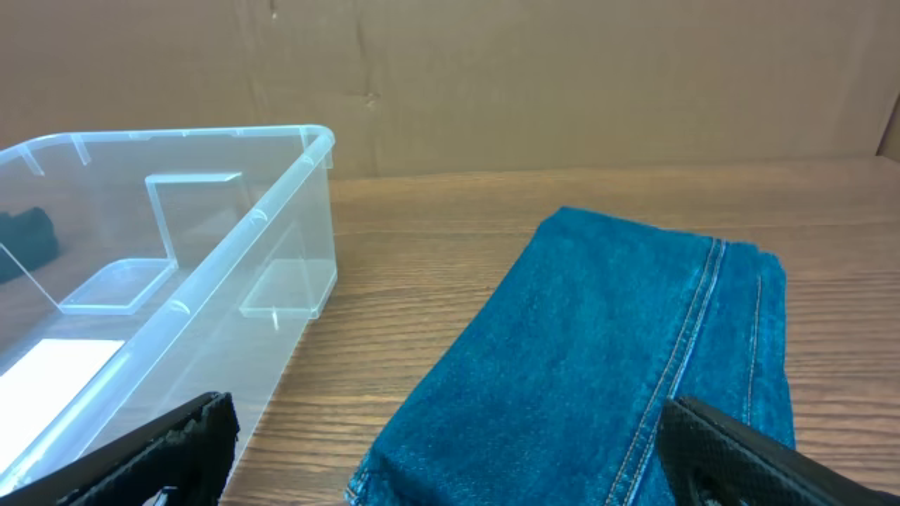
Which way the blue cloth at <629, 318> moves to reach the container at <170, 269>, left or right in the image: left.
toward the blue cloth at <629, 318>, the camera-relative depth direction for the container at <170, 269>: closer
